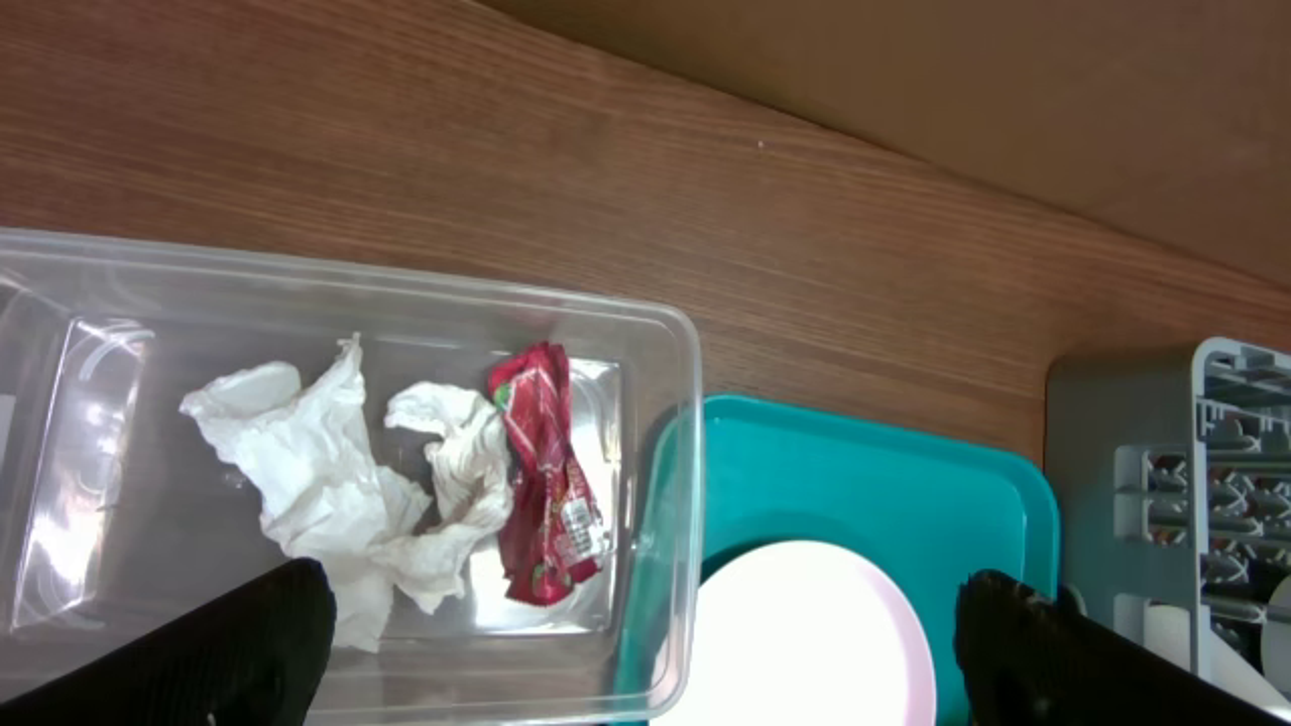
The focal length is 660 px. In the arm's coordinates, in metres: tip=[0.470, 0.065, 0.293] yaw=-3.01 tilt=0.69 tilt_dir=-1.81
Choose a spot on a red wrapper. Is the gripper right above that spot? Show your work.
Red wrapper: pixel (553, 533)
Where the gripper would land: (505, 512)
Offset right in the image ~ 0.026 m
Offset up in the image ~ -0.010 m
Image right, in the arm's axes = (cos(yaw), sin(yaw)) = (cos(-3.01), sin(-3.01)) = (-0.991, -0.131)
Image up, in the arm's axes = (-sin(yaw), cos(yaw)) = (0.131, -0.991)
Move = offset right * image right + offset up * image up = 0.026 * (-0.991, -0.131) + (-0.010) * (0.131, -0.991) = (-0.027, 0.007) m
Target = tip + move = (0.470, 0.065) + (-0.027, 0.007) = (0.443, 0.072) m
Length of the move = sqrt((-0.027)**2 + 0.007**2) = 0.028 m
Lined up (within 0.02 m)? 0.028 >= 0.02, so no
